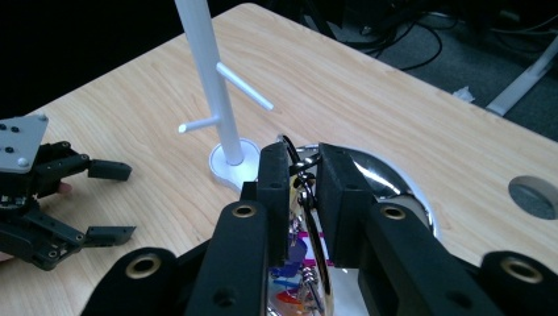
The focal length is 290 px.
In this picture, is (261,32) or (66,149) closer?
(66,149)

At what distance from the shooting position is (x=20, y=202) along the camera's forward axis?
8.90 inches

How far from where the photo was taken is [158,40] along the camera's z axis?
65.0cm

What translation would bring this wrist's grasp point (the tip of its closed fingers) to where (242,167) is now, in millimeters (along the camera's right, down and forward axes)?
(-48, 5, 200)

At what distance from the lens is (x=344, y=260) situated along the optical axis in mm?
83

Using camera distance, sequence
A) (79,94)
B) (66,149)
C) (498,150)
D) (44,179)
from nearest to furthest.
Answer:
(44,179) < (66,149) < (498,150) < (79,94)

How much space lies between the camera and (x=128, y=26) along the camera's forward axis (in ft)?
1.96

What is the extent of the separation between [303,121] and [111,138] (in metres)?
0.25

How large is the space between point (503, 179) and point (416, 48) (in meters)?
1.41

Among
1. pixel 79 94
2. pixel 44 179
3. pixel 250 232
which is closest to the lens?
pixel 250 232

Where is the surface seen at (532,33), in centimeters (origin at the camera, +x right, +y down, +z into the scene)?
(126.1, -61.7, 141.5)

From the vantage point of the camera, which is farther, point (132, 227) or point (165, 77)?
point (165, 77)

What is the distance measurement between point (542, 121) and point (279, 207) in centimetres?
153.0

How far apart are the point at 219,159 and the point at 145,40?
0.47 meters

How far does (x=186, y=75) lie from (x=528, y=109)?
1416mm

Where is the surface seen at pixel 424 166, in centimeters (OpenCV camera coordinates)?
(16.0, 1.0, 31.2)

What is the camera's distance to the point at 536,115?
1.18m

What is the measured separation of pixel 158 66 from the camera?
1.494 feet

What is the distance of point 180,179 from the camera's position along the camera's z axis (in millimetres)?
325

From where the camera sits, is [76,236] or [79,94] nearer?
[76,236]

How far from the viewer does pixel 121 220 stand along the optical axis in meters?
0.30

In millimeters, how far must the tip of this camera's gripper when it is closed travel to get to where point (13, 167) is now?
203

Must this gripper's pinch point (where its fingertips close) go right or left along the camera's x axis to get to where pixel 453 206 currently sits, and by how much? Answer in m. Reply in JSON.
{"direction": "right", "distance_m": 0.165}

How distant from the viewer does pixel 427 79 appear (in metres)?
1.33

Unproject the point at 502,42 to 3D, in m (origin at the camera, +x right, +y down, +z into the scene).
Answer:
(1.137, -0.584, 1.443)

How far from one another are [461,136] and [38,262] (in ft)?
1.41

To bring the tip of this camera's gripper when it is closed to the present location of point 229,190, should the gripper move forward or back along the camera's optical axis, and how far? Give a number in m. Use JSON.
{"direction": "forward", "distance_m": 0.200}
